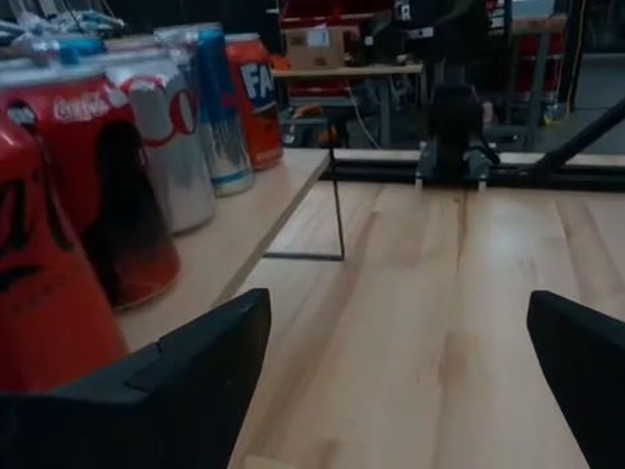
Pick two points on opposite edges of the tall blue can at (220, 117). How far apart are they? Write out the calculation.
Real size ~ 13.4 cm
Opposite edges: (186, 27), (247, 188)
Size in the image = sqrt((247 - 186)**2 + (188 - 27)**2) = 172 px
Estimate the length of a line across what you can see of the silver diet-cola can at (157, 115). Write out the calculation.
Real size ~ 12.1 cm
Opposite edges: (125, 52), (210, 216)
Size in the image = sqrt((210 - 125)**2 + (216 - 52)**2) = 185 px
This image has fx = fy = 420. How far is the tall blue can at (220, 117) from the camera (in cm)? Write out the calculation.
Distance = focal length * real size / size in the image = 420 * 13.4 / 172 = 32.7 cm
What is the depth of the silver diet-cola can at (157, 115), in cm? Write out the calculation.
Distance = focal length * real size / size in the image = 420 * 12.1 / 185 = 27.5 cm
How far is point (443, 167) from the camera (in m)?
0.74
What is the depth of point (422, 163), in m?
0.76
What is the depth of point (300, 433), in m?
0.33
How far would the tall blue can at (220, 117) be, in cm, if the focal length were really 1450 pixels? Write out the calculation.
Distance = focal length * real size / size in the image = 1450 * 13.4 / 172 = 113.0 cm
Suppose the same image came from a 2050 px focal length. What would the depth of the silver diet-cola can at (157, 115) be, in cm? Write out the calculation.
Distance = focal length * real size / size in the image = 2050 * 12.1 / 185 = 134.1 cm
